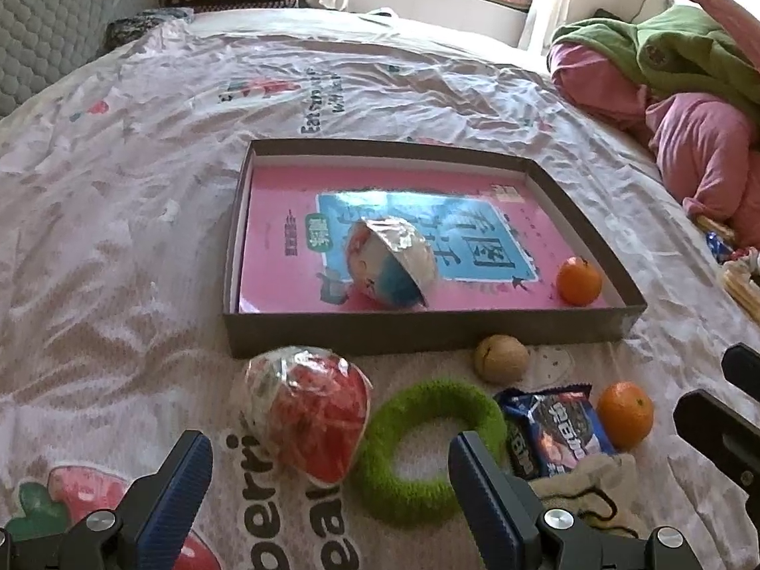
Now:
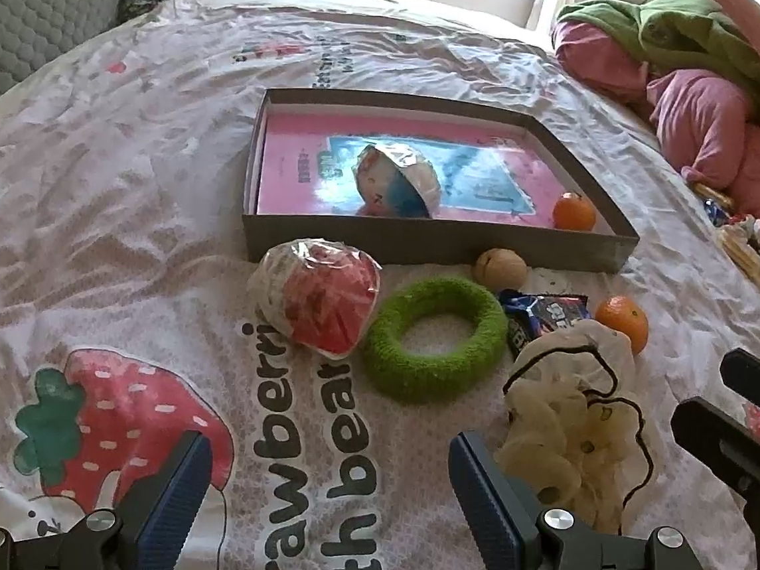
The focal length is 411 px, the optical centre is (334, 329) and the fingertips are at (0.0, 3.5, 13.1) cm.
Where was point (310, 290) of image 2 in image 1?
[296, 420]
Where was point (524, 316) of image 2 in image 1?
[524, 422]
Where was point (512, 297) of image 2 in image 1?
[513, 396]
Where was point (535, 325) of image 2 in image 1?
[536, 433]
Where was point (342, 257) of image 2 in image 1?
[329, 380]
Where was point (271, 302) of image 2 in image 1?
[254, 424]
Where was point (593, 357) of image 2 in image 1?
[594, 495]
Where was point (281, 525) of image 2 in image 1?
out of view
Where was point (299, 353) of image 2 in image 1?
[286, 471]
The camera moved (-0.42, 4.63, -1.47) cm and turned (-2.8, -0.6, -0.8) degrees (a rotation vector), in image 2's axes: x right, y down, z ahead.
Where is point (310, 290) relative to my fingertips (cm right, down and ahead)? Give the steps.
Same point in image 1: (296, 420)
Lens distortion: small
With the camera's turn undone = (296, 420) rotated by (2.8, 0.6, 0.8) degrees = (300, 399)
Parallax in y = 399 - 290 = 109 px
Pixels from centre = 399 - 329 = 70 px
Depth = (focal length · move down - pixels from centre · move ahead) / parallax = (411 · 4.63 - 70 · (-1.47)) / 109 = (1902.93 - (-102.9)) / 109 = 2005.83 / 109 = 18.4 cm
Right of the camera = (x - centre x) · depth / focal length = (310 - 334) · 18.4 / 411 = -1.1 cm
Down from the camera = (y - centre y) · depth / focal length = (290 - 329) · 18.4 / 411 = -1.7 cm
Offset = (right, down, depth) - fingertips = (-1.1, -1.7, 18.4) - (0.0, 3.5, 13.1) = (-1.1, -5.2, 5.3) cm
Would the fingertips close on that exact spot? no
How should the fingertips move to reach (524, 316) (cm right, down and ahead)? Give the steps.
Same point in image 1: (524, 422)
Lens distortion: too large to triangulate
Depth ≈ 20.3 cm
Right of the camera ≈ 10.1 cm
Down from the camera ≈ -0.7 cm
Offset = (right, down, depth) - fingertips = (10.1, -0.7, 20.3) - (0.0, 3.5, 13.1) = (10.1, -4.2, 7.2) cm
Would the fingertips close on that exact spot? no
